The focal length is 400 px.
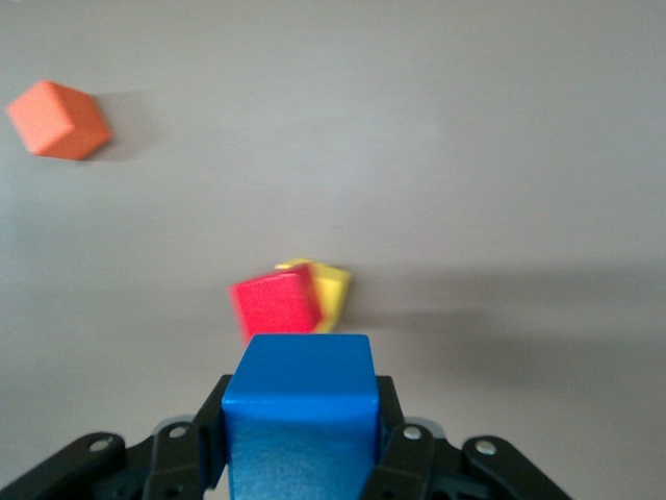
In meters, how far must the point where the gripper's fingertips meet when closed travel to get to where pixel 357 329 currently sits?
0.21

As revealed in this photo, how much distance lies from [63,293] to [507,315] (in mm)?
446

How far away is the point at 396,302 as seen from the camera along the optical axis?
14.12 inches

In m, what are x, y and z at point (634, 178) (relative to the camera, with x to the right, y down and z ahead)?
(0.232, -0.057, 0.310)

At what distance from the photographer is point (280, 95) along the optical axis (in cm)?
35.7

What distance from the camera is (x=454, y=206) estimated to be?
0.34 m

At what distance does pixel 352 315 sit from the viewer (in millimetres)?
367

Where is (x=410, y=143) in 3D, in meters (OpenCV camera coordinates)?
(0.063, -0.092, 0.340)

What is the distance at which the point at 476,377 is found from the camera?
0.35m

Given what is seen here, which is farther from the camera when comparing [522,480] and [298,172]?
[298,172]

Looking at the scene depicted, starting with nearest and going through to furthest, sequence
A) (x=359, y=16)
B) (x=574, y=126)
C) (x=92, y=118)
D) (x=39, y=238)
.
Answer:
(x=574, y=126)
(x=359, y=16)
(x=92, y=118)
(x=39, y=238)

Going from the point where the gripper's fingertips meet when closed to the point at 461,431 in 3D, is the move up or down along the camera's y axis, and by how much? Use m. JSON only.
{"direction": "down", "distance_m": 0.102}

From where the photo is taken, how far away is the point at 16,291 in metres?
0.44

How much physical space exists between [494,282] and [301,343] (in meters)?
0.23

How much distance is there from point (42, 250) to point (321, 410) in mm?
436

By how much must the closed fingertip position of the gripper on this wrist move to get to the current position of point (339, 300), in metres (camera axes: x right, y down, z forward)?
(0.014, -0.016, 0.199)

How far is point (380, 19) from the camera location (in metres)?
0.33

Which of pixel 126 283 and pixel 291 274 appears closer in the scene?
pixel 291 274

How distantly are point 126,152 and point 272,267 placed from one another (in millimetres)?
185

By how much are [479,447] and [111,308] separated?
0.41 metres

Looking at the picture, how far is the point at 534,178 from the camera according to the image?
1.065 feet

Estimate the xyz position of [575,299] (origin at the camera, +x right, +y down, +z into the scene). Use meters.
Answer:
(0.198, 0.039, 0.329)

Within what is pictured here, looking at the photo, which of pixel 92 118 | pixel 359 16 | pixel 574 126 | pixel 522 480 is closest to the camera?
pixel 522 480

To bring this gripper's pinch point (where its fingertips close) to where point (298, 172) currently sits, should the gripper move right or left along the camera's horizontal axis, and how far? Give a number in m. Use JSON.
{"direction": "left", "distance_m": 0.023}

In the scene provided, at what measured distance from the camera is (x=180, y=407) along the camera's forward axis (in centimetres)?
41.6

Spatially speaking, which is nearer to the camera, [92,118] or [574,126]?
[574,126]

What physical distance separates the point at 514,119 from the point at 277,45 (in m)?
0.21
